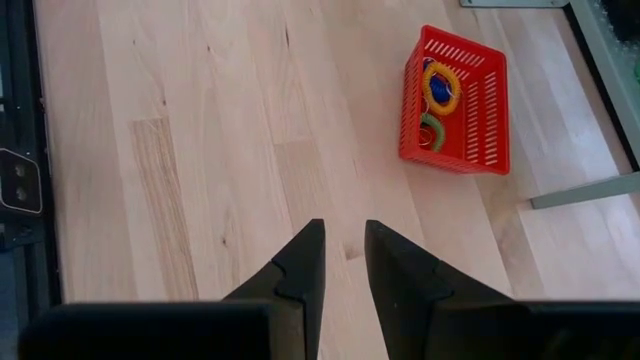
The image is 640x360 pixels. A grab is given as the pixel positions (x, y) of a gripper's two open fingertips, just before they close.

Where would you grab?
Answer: [[389, 102], [450, 120]]

